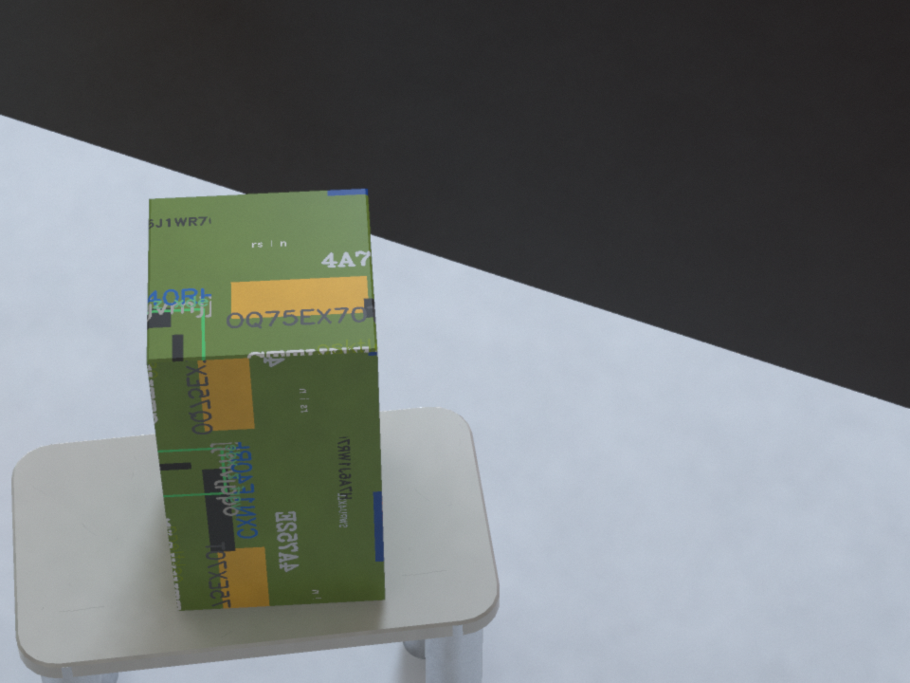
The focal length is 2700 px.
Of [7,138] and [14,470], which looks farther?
[7,138]

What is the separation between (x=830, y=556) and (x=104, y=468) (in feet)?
1.01

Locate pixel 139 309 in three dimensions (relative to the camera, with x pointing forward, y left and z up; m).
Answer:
(1.177, 0.138, 0.014)

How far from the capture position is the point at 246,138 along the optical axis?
95.13 inches

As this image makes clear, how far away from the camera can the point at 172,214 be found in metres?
0.86

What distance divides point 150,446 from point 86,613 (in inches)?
2.96

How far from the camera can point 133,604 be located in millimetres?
910

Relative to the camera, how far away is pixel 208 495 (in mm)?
863

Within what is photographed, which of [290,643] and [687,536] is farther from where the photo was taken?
[687,536]

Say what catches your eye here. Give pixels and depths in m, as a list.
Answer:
- box (266, 397): 0.830 m

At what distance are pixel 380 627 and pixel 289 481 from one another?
72 millimetres

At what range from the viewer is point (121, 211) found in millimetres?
1218

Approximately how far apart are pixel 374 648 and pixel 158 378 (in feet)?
0.87

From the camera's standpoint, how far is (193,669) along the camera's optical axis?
41.27 inches

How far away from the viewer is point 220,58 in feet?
8.16

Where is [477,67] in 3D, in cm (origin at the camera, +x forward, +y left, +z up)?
(248.0, -2.0, 25.2)

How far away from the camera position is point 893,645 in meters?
1.06

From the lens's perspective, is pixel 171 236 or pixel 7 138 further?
pixel 7 138
